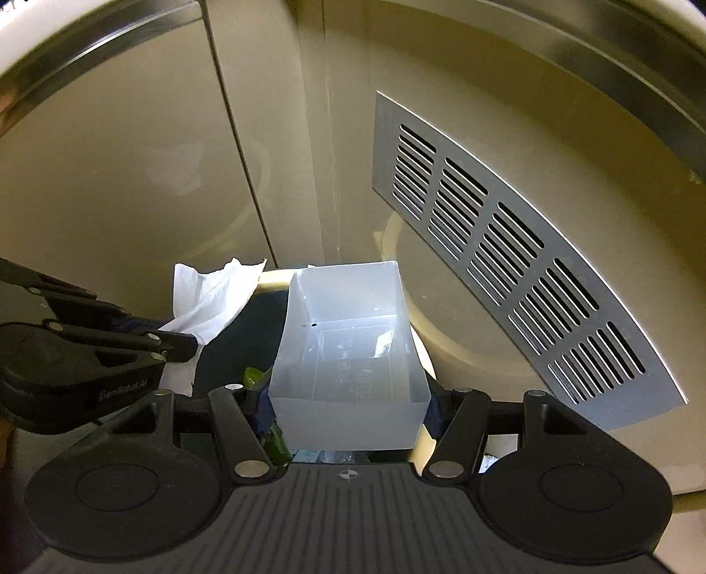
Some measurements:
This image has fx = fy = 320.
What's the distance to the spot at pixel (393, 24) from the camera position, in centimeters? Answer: 12.7 centimeters.
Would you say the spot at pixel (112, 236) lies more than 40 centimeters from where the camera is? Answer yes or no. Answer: no
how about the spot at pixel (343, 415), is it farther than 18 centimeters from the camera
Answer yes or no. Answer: no
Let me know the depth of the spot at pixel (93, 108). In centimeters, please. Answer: I'd say 15.5 centimeters.
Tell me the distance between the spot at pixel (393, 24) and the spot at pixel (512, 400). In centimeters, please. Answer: Straight line: 24.7 centimeters.
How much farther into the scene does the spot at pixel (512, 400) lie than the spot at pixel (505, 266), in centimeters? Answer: 5.1 centimeters behind.
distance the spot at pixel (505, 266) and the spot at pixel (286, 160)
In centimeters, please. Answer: The distance is about 23.8 centimeters.
